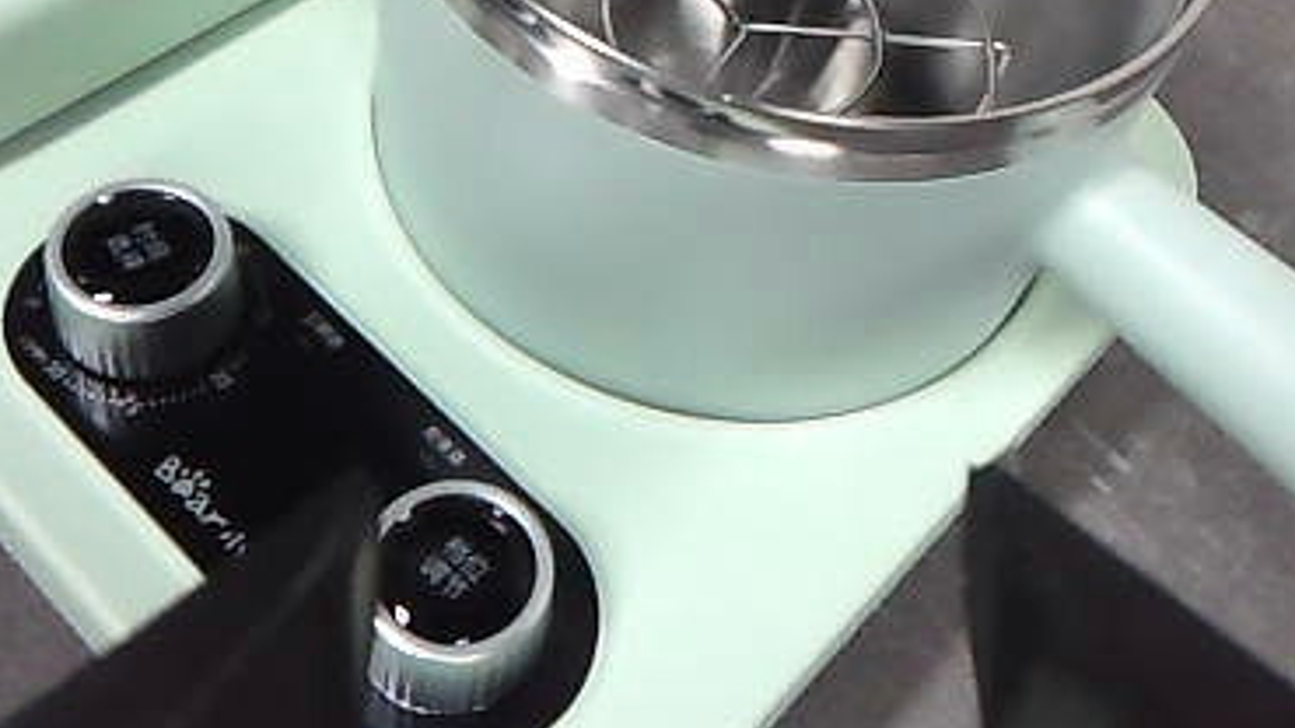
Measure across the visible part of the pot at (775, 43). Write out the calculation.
Real span ≈ 14.0 cm
Edges: (519, 344), (1203, 12)
Apparent span = √((1203 − 519)² + (344 − 12)²) = 760 px
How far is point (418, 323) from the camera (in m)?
0.314
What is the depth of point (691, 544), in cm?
29.3
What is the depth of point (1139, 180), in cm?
28.0
